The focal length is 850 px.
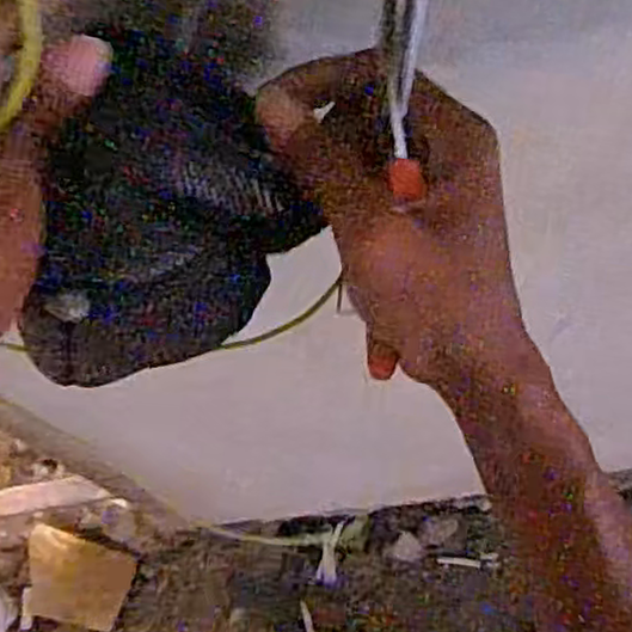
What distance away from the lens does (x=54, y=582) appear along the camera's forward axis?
148.2cm

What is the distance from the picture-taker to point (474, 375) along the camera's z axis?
1.064ft

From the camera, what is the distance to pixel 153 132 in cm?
33.2

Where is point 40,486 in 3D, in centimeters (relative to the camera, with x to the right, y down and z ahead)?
(-42.7, 27.0, 145.7)

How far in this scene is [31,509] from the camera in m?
1.46

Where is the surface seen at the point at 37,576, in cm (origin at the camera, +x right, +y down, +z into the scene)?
(-43.6, 41.8, 148.0)

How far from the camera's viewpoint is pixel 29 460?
150.7 centimetres

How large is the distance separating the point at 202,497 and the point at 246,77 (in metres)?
1.20

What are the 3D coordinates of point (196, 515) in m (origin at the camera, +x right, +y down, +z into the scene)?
(-0.186, 0.326, 1.461)

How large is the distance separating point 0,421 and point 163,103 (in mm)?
1300

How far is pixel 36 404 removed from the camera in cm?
155.1

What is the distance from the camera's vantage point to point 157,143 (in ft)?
1.10

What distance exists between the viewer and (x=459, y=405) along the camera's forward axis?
32.7cm

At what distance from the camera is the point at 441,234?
1.026ft
